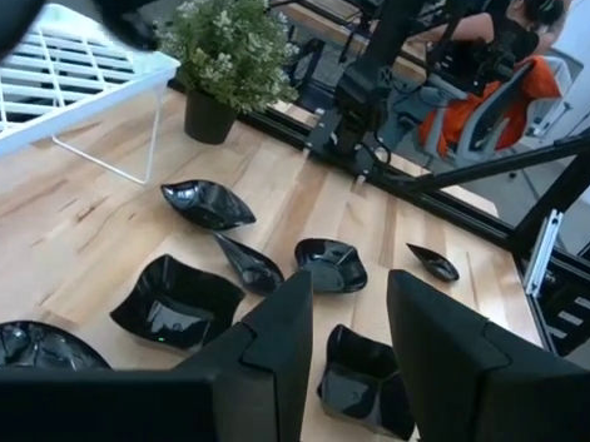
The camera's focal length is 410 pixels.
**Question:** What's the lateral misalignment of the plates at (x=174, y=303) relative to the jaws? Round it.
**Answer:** 14 cm to the left

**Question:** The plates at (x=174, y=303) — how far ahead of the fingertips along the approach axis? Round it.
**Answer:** 22 cm

